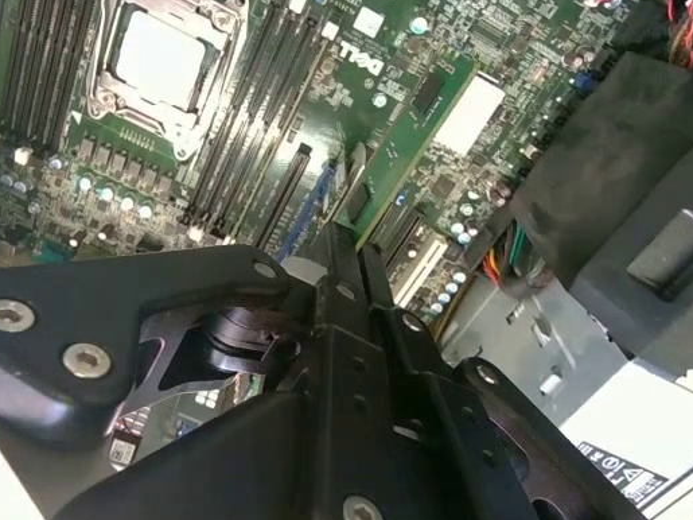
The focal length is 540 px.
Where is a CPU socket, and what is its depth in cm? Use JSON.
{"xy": [168, 42], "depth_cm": 29.2}
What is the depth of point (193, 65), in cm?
29.8
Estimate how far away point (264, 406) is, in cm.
8.6
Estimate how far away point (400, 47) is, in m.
0.294
